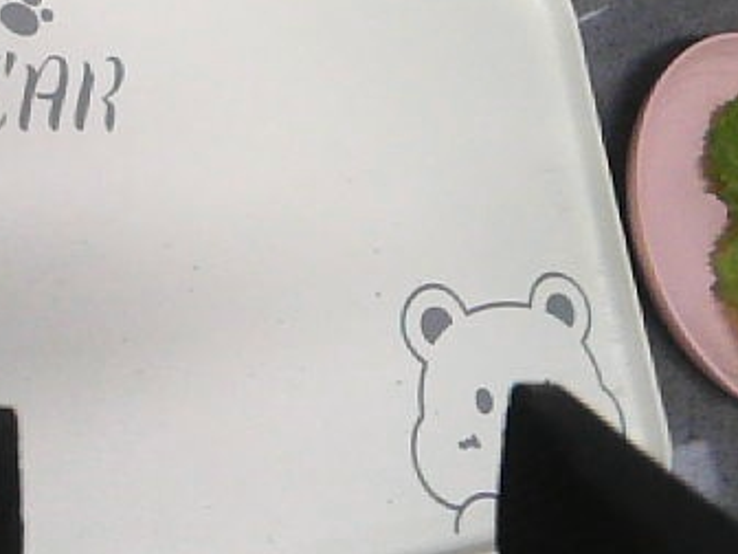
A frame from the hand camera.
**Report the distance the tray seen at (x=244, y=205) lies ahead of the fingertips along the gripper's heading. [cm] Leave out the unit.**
29.0

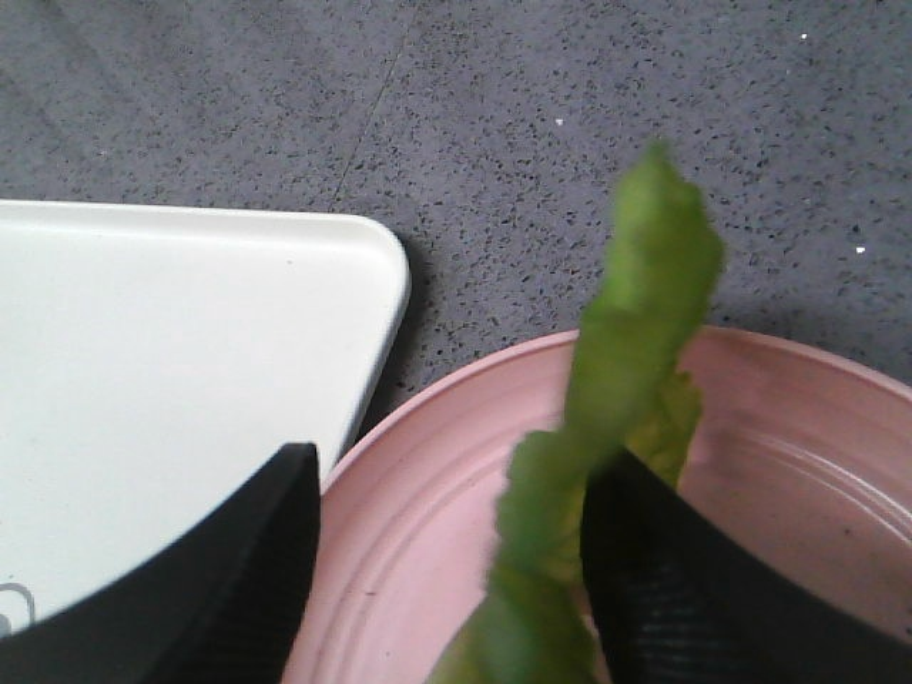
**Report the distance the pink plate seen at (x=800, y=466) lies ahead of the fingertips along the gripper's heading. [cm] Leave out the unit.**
4.5

